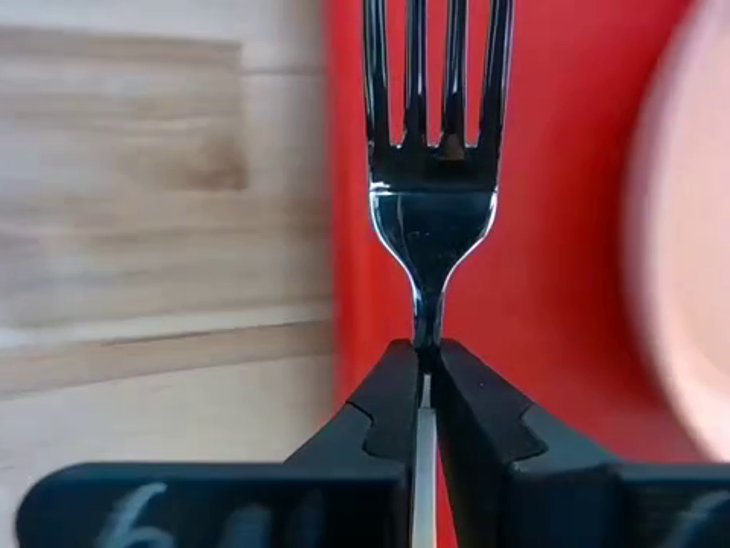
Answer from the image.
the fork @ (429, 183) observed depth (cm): 9.4
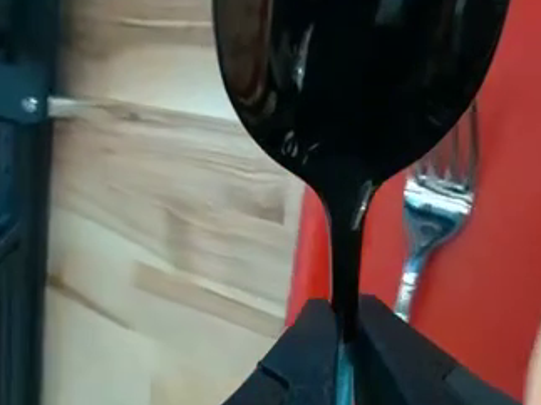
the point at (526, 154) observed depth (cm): 19.0
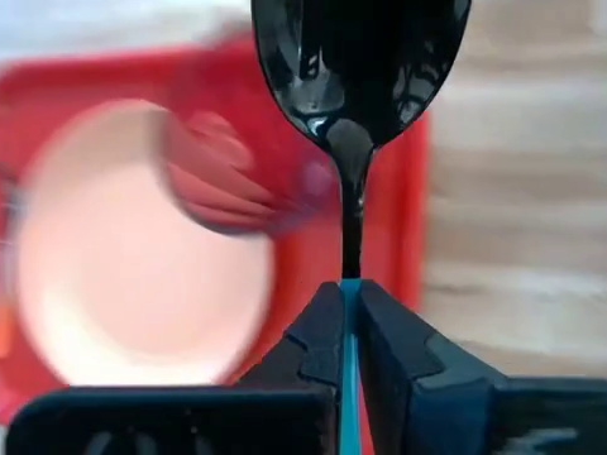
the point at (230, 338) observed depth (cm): 32.6
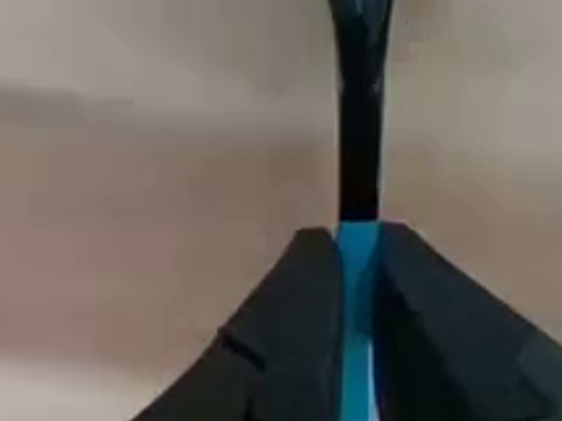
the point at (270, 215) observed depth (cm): 12.8
